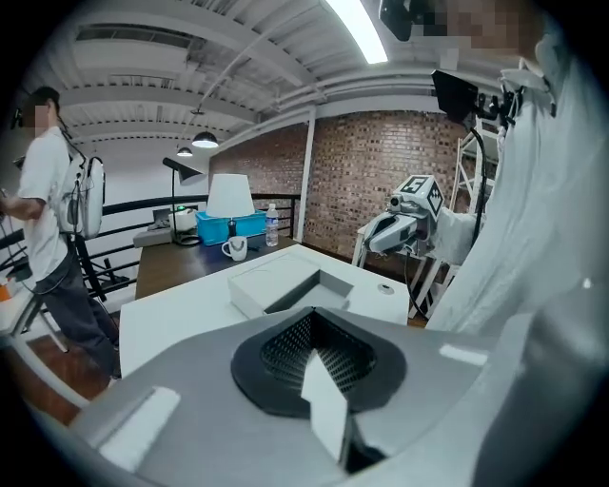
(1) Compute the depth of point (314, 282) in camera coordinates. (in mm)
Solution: 459 mm
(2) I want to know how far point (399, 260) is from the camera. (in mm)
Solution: 1684 mm
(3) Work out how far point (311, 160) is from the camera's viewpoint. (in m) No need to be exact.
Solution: 2.19 m
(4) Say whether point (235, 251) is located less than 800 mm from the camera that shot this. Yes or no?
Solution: yes
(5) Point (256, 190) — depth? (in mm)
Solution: 3129 mm
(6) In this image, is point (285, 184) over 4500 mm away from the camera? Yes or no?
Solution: no
